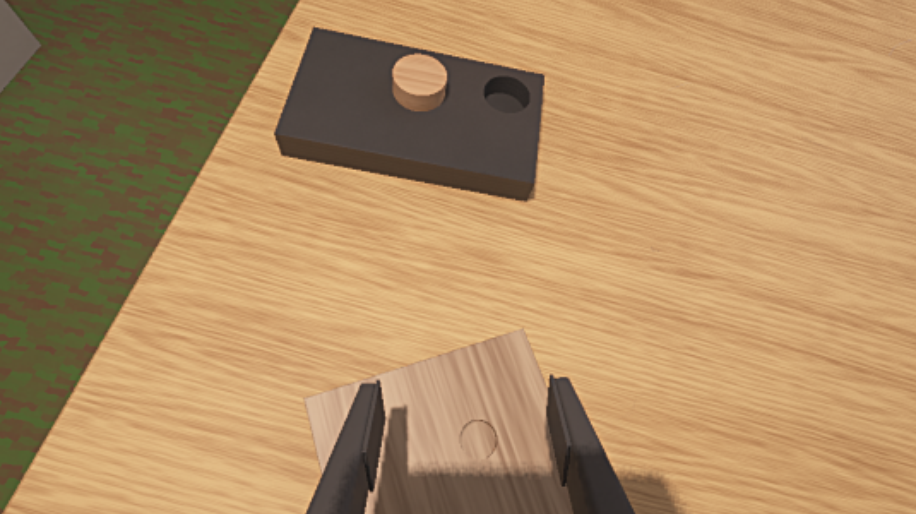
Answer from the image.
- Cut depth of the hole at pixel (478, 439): 4 mm
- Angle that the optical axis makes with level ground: 64°
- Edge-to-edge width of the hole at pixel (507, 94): 23 mm
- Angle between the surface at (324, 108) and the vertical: 90°
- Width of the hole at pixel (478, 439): 14 mm
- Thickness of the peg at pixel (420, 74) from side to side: 24 mm
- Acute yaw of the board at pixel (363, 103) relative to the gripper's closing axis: 9°
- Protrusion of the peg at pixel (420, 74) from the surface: 10 mm
